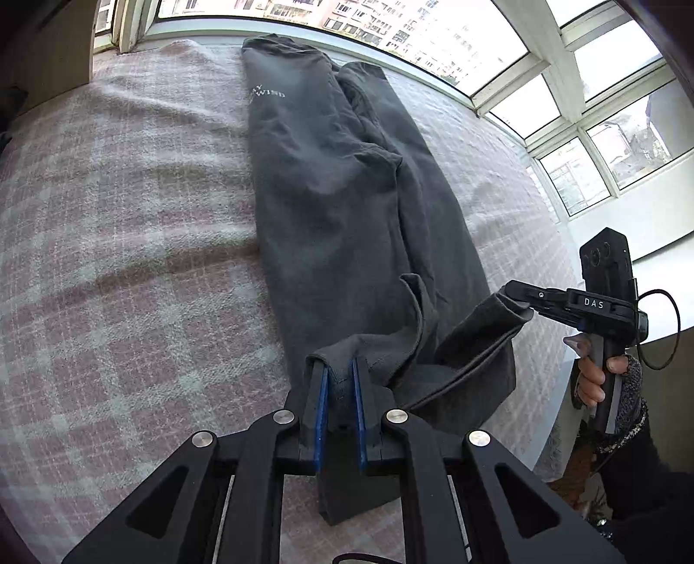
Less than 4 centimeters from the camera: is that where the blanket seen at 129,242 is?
No.
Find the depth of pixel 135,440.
8.1 centimeters.
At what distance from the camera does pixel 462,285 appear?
22.1 centimeters.
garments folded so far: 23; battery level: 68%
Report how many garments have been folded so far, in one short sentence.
So far, 23 garments have been folded.
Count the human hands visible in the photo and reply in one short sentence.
There is one human hand visible.
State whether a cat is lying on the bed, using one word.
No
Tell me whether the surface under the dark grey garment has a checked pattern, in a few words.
Yes, it is checked.
